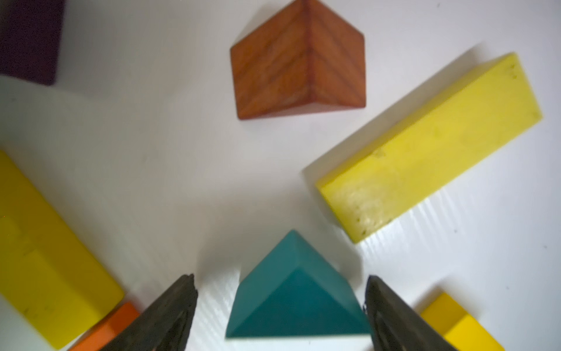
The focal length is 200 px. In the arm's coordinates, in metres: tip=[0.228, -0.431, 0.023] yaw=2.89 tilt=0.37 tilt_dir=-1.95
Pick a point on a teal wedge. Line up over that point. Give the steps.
Teal wedge: pixel (297, 300)
Spot straight below the gripper: (280, 285)
Gap right in the picture ≈ 0.006 m
Gap up in the picture ≈ 0.010 m, after correcting for the viewing angle (in raw pixels, the point is below the landing spot)
Picture right, in the arm's axes = (cos(yaw), sin(yaw)) = (cos(2.89), sin(2.89)) = (-0.969, 0.249)
Picture up, in the arm's axes = (-sin(yaw), cos(yaw)) = (-0.249, -0.969)
Move = gap right × picture right + gap up × picture up = 0.006 × (-0.969, 0.249) + 0.010 × (-0.249, -0.969) = (-0.008, -0.008) m
New position = tip + move = (0.228, -0.431) + (-0.008, -0.008) = (0.220, -0.439) m
Length of the move = √((-0.008)² + (-0.008)²) = 0.011 m
Lined up already (within 0.02 m)? 0.011 < 0.02, so yes
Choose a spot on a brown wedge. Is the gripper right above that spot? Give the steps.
Brown wedge: pixel (297, 60)
Spot straight below the gripper: (280, 285)
Gap right in the picture ≈ 0.005 m
Gap up in the picture ≈ 0.089 m
Picture right, in the arm's axes = (cos(yaw), sin(yaw)) = (cos(2.89), sin(2.89)) = (-0.969, 0.249)
Picture up, in the arm's axes = (-sin(yaw), cos(yaw)) = (-0.249, -0.969)
Move = gap right × picture right + gap up × picture up = 0.005 × (-0.969, 0.249) + 0.089 × (-0.249, -0.969) = (-0.027, -0.085) m
New position = tip + move = (0.228, -0.431) + (-0.027, -0.085) = (0.201, -0.516) m
Length of the move = √((-0.027)² + (-0.085)²) = 0.089 m
Lined up (within 0.02 m)? 0.089 ≥ 0.02, so no
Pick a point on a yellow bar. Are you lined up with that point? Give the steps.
Yellow bar: pixel (431, 145)
Spot straight below the gripper: (280, 285)
Gap right in the picture ≈ 0.061 m
Gap up in the picture ≈ 0.062 m
Picture right, in the arm's axes = (cos(yaw), sin(yaw)) = (cos(2.89), sin(2.89)) = (-0.969, 0.249)
Picture up, in the arm's axes = (-sin(yaw), cos(yaw)) = (-0.249, -0.969)
Move = gap right × picture right + gap up × picture up = 0.061 × (-0.969, 0.249) + 0.062 × (-0.249, -0.969) = (-0.075, -0.045) m
New position = tip + move = (0.228, -0.431) + (-0.075, -0.045) = (0.153, -0.476) m
Length of the move = √((-0.075)² + (-0.045)²) = 0.087 m
Lined up (within 0.02 m)? 0.087 ≥ 0.02, so no
